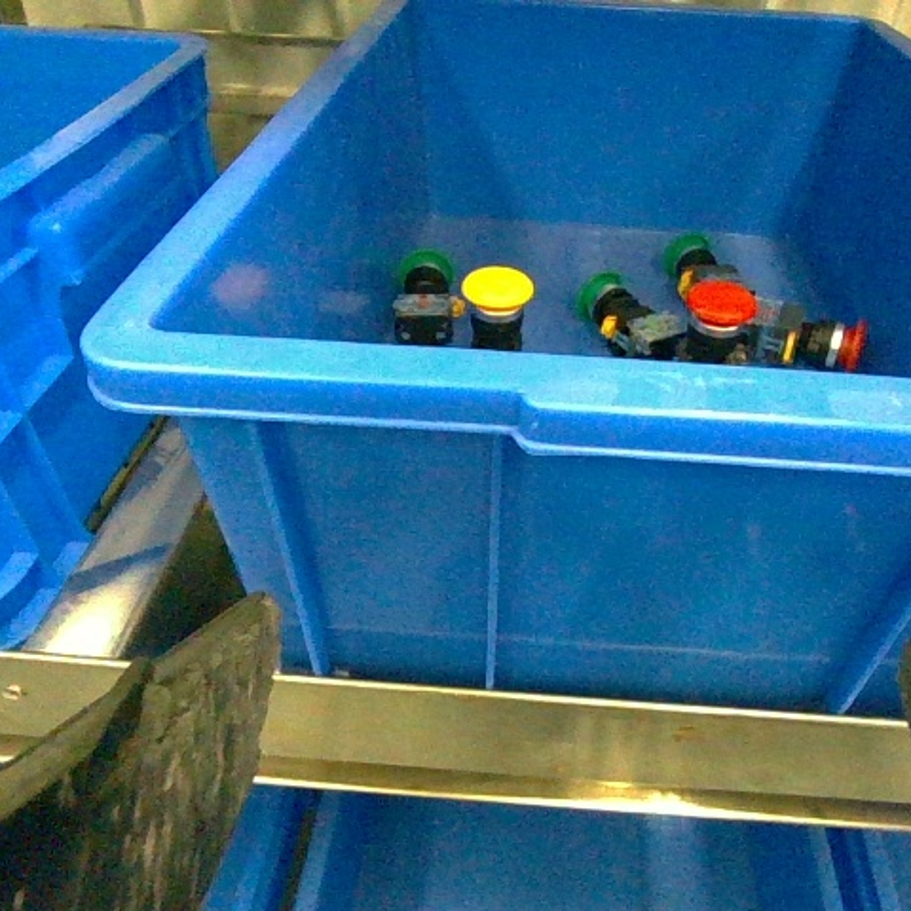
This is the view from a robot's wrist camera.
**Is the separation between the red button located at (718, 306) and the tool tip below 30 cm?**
no

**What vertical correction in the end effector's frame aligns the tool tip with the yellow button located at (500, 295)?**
6.3 cm down

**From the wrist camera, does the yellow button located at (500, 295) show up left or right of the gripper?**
left

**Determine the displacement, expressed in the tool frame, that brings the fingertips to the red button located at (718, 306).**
10.5 cm right, 6.8 cm down and 33.9 cm forward

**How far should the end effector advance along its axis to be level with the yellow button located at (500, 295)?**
34.2 cm

